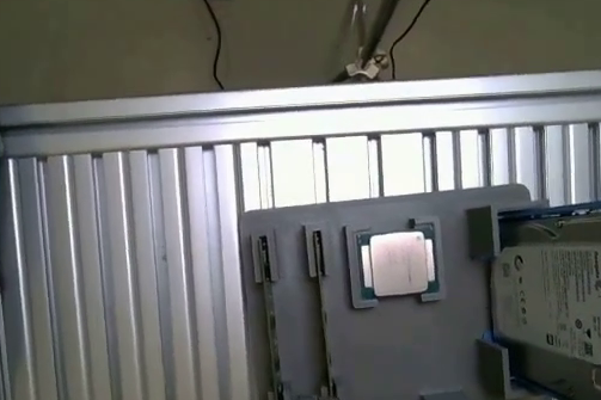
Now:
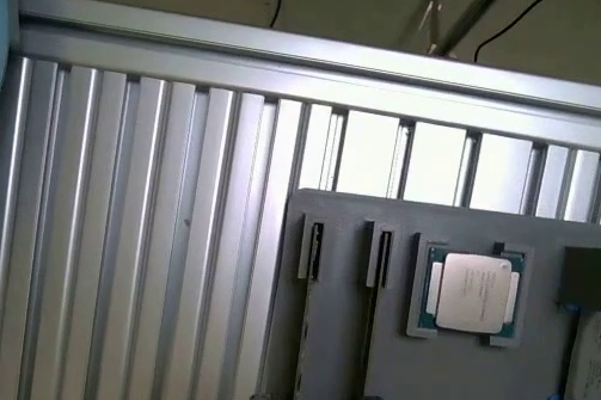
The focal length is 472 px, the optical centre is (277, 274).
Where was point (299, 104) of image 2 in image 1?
[230, 146]
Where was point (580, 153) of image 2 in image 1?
[461, 132]
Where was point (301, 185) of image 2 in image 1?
[246, 208]
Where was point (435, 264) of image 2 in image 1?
[363, 247]
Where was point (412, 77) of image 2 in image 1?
[314, 103]
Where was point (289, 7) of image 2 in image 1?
[229, 41]
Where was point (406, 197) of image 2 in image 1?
[331, 198]
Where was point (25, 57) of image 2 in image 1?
[10, 159]
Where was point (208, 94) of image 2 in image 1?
[158, 154]
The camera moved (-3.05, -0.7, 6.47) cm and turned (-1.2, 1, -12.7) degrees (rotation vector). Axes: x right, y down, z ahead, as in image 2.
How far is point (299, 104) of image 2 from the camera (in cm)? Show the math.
Match in image 1: (230, 146)
Lens distortion: small
With the camera's turn undone = (230, 146) rotated by (1.2, -1, 12.7) degrees = (252, 127)
Parallax in x = 252 - 299 = -47 px
Pixels from centre = 252 - 277 = -25 px
Depth = (focal length · move right - pixels from centre · move ahead) / parallax = (472 · (-3.05) - (-25) · 6.47) / (-47) = (-1439.6 - (-161.75)) / (-47) = -1277.85 / (-47) = 27.2 cm
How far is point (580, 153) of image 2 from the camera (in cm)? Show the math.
Match in image 1: (461, 132)
Lens distortion: small
With the camera's turn undone = (461, 132) rotated by (1.2, -1, 12.7) degrees = (480, 165)
Parallax in x = 480 - 580 = -100 px
Pixels from centre = 480 - 277 = 203 px
Depth = (focal length · move right - pixels from centre · move ahead) / parallax = (472 · (-3.05) - 203 · 6.47) / (-100) = (-1439.6 - 1313.41) / (-100) = -2753.01 / (-100) = 27.5 cm
